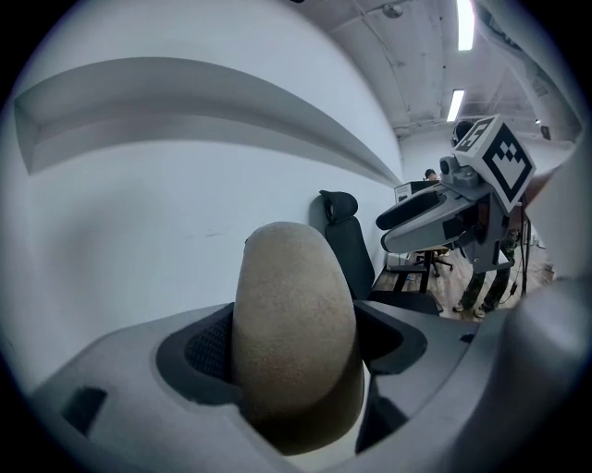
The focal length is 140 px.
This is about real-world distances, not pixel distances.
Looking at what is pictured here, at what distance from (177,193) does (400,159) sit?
4.923m

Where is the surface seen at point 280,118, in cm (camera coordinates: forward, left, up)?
(49.6, 6.2, 49.7)

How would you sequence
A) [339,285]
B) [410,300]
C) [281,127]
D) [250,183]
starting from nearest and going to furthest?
1. [339,285]
2. [250,183]
3. [281,127]
4. [410,300]

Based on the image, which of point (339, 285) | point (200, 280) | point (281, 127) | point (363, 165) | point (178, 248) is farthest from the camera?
point (363, 165)

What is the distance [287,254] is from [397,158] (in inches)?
149.56

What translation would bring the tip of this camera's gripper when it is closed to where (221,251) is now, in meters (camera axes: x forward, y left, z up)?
(0.284, 0.231, 0.001)

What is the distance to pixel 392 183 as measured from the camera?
257.4 cm

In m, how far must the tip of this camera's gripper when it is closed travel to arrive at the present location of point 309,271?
0.047

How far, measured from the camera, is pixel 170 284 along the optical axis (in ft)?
0.949

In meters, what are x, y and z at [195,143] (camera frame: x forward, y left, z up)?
(0.314, 0.291, 0.266)

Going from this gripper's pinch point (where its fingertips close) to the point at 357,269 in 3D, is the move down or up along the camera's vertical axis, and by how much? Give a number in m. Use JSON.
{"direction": "down", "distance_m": 0.125}

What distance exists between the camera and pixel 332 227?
60.1 centimetres

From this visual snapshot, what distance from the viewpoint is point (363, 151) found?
0.947m

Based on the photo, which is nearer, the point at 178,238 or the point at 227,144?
the point at 178,238

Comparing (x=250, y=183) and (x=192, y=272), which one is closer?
(x=192, y=272)

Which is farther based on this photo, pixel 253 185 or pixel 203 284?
pixel 253 185

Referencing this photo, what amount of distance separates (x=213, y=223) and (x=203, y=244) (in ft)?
0.224

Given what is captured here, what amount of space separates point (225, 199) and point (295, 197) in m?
0.305

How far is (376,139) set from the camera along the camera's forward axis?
114.0 centimetres

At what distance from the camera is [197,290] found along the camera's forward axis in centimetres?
33.9

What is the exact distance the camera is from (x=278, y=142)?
0.525 m

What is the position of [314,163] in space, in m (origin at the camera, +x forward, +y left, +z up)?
(0.696, -0.105, 0.383)

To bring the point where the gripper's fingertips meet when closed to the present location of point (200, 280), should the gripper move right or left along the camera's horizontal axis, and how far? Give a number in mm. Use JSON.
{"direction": "left", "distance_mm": 281}

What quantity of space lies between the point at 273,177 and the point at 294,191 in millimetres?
120

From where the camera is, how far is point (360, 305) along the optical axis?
0.080 meters

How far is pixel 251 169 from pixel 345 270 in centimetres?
54.1

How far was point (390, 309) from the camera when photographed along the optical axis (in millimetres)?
67
